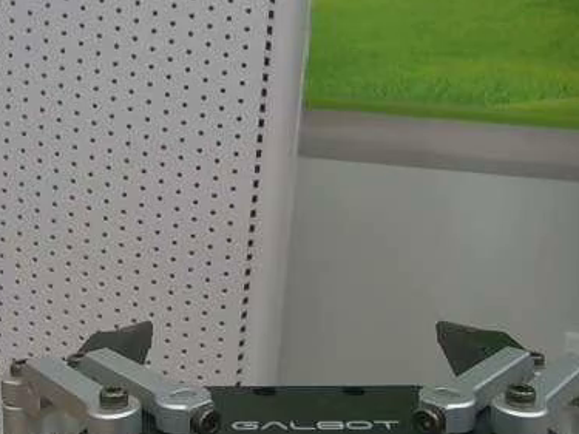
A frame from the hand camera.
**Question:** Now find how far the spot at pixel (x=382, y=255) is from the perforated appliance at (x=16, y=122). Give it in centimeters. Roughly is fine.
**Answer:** The distance from the perforated appliance at (x=16, y=122) to the spot at pixel (x=382, y=255) is 68 cm.

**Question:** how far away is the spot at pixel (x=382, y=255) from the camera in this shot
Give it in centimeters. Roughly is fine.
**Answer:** The spot at pixel (x=382, y=255) has a depth from the camera of 107 cm.

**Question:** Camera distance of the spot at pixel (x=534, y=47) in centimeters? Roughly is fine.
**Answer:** Along the camera's viewing axis, the spot at pixel (x=534, y=47) is 99 cm out.

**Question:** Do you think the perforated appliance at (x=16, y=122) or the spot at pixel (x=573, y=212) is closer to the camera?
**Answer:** When the perforated appliance at (x=16, y=122) and the spot at pixel (x=573, y=212) are compared by distance to the camera, the closer is the perforated appliance at (x=16, y=122).

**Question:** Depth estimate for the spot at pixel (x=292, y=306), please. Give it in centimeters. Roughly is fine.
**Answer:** The z-distance from the camera to the spot at pixel (x=292, y=306) is 109 cm.

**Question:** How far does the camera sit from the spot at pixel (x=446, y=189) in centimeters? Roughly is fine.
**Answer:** The spot at pixel (x=446, y=189) is at a depth of 104 cm.

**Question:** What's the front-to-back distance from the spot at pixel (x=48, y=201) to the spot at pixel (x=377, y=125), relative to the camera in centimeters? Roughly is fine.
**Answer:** The depth of the spot at pixel (x=377, y=125) exceeds that of the spot at pixel (x=48, y=201) by 47 cm.

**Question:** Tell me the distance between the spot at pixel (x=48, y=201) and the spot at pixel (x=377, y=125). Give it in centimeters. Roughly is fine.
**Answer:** The actual distance between the spot at pixel (x=48, y=201) and the spot at pixel (x=377, y=125) is close to 62 cm.

